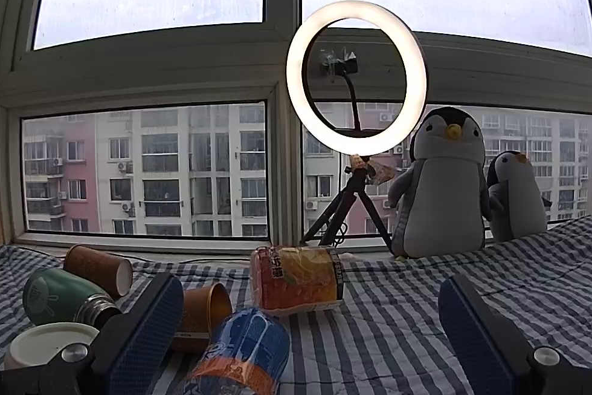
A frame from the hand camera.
the orange snack pack @ <289, 279> distance to camera (meters) = 0.397
grip width for the orange snack pack @ <289, 279> (meters) = 0.104
the tripod @ <339, 208> / the white cup @ <34, 347> distance (meters) = 0.528
distant one of the white cup @ <34, 347>, the tripod @ <339, 208> = tripod
